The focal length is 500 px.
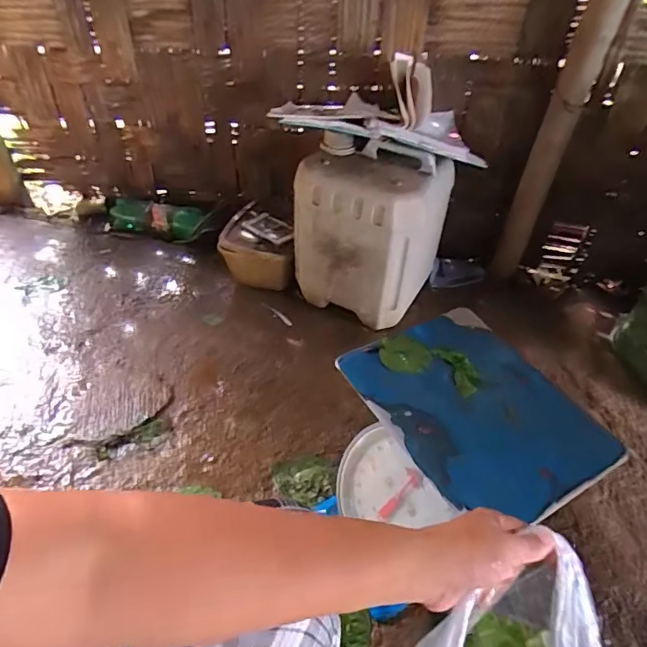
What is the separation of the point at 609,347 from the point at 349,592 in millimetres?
966

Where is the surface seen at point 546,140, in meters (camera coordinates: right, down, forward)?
(0.448, -0.367, 0.994)

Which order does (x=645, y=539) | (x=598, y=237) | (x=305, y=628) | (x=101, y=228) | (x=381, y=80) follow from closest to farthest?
1. (x=305, y=628)
2. (x=645, y=539)
3. (x=381, y=80)
4. (x=598, y=237)
5. (x=101, y=228)

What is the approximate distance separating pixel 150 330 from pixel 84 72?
2.013 ft

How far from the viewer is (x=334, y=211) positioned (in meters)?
0.93

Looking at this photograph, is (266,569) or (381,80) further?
(381,80)

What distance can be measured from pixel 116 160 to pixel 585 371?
4.135 ft

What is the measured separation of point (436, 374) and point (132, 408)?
0.57m

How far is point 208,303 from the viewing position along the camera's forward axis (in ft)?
3.82

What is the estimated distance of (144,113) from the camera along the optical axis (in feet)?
4.05

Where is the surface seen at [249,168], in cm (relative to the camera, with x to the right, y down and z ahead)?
(-19.3, -40.5, 131.9)

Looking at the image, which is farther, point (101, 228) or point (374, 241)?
point (101, 228)

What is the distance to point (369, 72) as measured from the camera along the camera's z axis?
40.56 inches

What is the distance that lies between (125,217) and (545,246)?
3.635 feet

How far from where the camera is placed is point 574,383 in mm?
1086

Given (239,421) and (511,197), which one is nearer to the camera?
(239,421)

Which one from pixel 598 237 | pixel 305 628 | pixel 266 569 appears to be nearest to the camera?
pixel 266 569

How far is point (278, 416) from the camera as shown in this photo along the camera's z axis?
0.93m

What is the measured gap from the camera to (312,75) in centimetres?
105.9

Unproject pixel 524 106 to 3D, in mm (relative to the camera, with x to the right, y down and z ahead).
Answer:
(408, -440, 1007)

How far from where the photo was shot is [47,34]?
1137 millimetres

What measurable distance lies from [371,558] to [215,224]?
1090mm

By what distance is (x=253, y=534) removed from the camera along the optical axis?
320 mm
